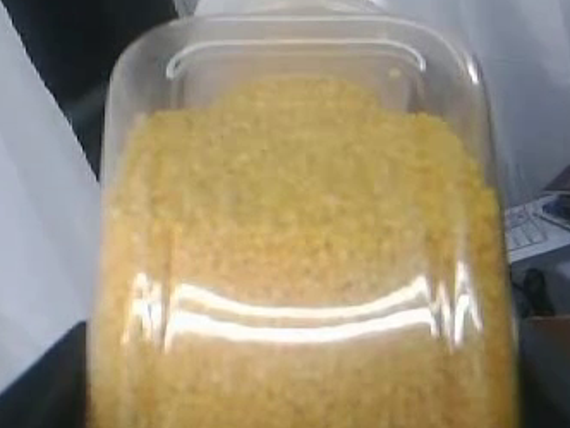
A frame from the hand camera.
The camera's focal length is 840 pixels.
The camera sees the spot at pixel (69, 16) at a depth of 2.11 m.
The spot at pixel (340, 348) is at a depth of 0.09 m.
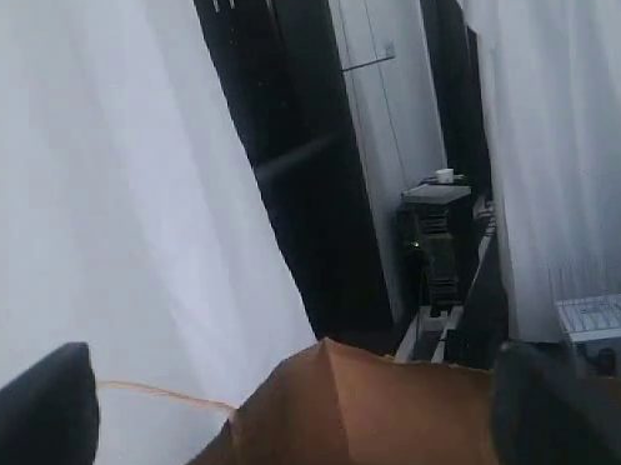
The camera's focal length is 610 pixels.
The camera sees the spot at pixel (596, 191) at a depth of 2.02 m.
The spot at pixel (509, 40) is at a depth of 1.95 m.
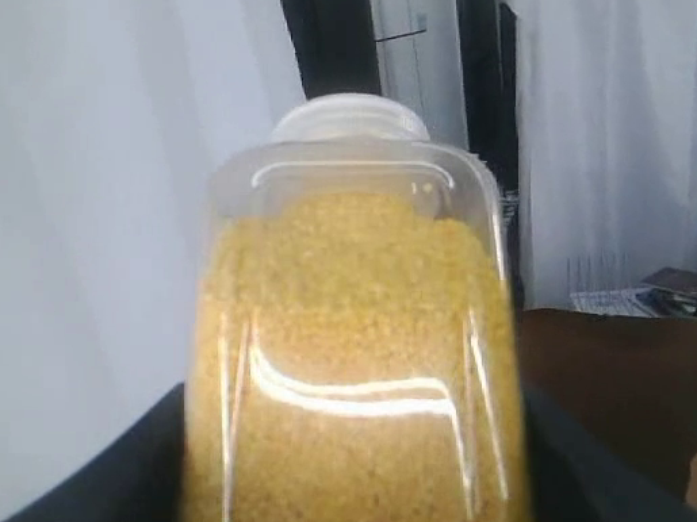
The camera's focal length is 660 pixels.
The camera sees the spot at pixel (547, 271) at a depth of 2.31 m.
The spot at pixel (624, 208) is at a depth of 2.17 m.
